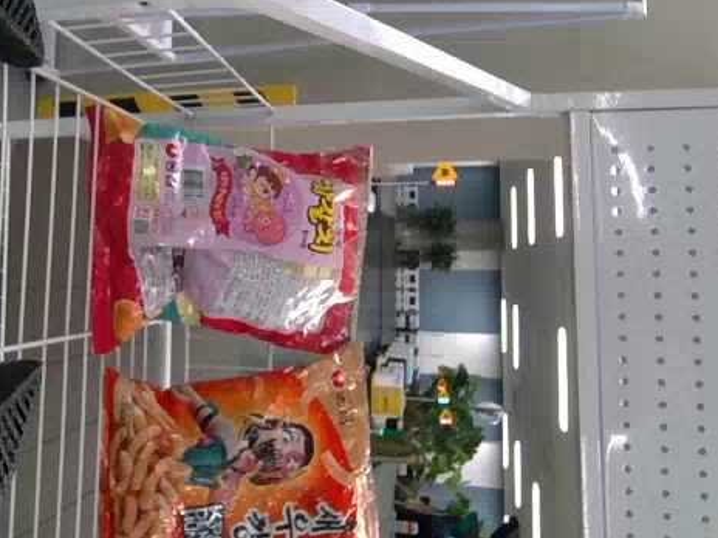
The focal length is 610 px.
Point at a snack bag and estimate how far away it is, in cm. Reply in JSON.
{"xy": [240, 473], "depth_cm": 44.6}
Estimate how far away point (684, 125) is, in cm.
45.8
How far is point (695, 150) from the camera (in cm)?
45.5
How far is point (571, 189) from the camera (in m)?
0.474
